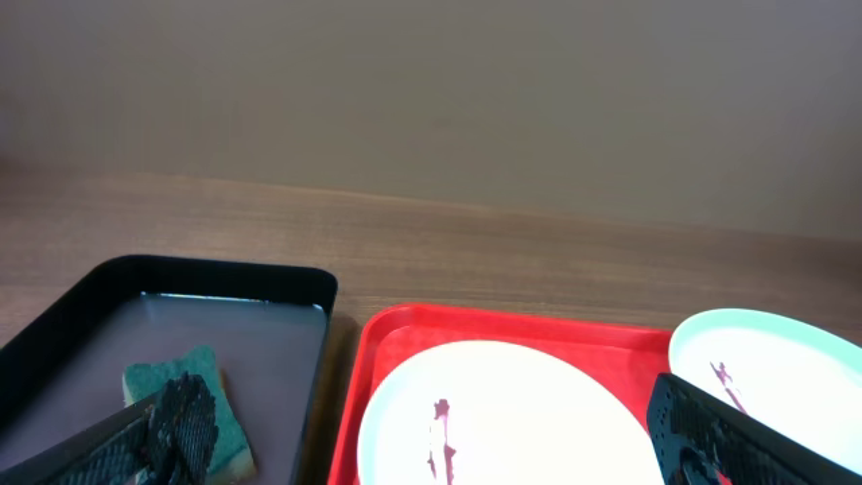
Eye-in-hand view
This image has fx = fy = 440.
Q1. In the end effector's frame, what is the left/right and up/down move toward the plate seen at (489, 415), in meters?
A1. right: 0.041 m / down: 0.167 m

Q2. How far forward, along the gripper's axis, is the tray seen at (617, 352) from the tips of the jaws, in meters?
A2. 0.229 m

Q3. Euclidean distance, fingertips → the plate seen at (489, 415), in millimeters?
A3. 227 mm

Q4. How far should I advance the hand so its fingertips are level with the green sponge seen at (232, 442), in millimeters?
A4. 94 mm

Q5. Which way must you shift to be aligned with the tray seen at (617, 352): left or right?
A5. right

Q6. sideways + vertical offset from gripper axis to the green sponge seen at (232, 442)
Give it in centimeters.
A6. left: 10.8 cm / down: 13.0 cm

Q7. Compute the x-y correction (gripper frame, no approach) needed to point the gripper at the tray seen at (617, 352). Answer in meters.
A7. right: 0.163 m / down: 0.180 m

